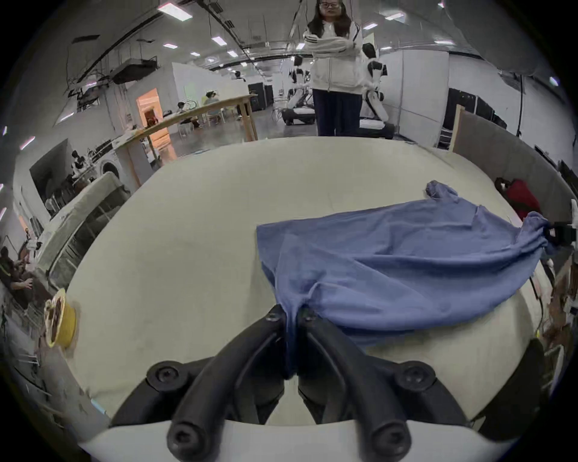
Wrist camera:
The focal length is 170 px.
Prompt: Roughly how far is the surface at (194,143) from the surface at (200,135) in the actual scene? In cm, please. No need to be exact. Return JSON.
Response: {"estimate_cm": 88}

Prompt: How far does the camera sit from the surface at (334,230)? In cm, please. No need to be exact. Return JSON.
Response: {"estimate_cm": 30}

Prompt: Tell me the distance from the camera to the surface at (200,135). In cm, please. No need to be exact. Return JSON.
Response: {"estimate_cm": 411}

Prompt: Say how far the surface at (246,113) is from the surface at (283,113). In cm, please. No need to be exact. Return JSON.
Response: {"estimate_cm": 200}

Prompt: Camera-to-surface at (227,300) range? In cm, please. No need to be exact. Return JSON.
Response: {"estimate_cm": 24}

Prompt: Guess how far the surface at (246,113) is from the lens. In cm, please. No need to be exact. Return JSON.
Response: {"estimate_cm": 145}

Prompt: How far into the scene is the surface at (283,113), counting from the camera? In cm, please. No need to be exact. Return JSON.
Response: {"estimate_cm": 299}

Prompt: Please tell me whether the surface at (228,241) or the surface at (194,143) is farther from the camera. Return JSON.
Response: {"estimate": "surface at (194,143)"}

